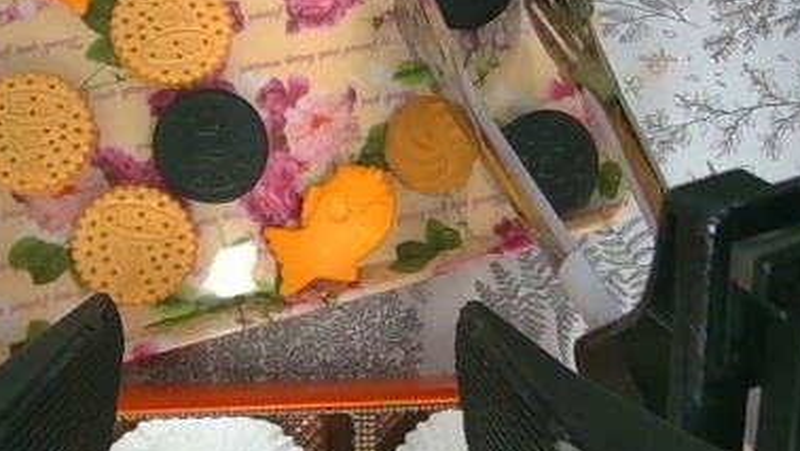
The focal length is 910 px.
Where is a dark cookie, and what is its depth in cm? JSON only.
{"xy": [210, 140], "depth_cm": 36.1}
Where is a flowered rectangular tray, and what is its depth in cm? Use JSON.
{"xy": [322, 66], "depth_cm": 38.8}
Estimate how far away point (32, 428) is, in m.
0.10
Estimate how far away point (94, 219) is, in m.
0.35
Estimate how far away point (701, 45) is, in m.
0.43
